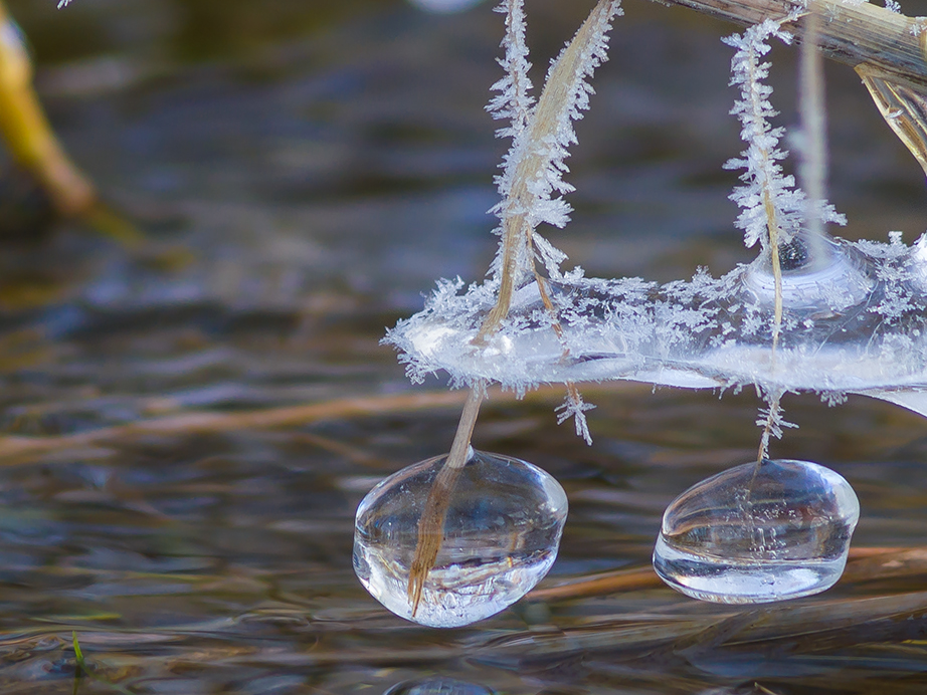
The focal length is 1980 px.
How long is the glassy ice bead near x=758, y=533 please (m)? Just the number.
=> 0.021
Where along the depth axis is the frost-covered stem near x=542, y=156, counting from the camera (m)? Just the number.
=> 0.190
